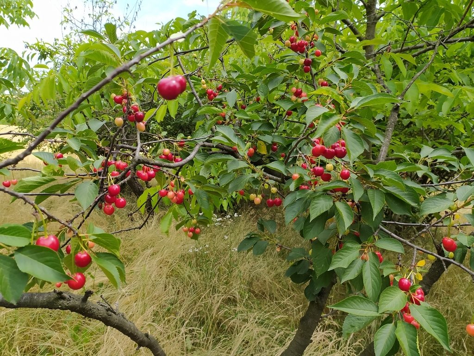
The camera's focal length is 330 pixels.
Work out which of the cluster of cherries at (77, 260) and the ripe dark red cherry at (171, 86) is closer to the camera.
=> the ripe dark red cherry
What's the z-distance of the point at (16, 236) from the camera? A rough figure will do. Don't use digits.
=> twenty-seven centimetres
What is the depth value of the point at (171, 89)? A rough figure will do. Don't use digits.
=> twenty-six centimetres
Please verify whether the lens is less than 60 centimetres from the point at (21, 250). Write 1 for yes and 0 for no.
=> 1
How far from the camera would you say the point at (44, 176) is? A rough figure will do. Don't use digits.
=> forty-one centimetres
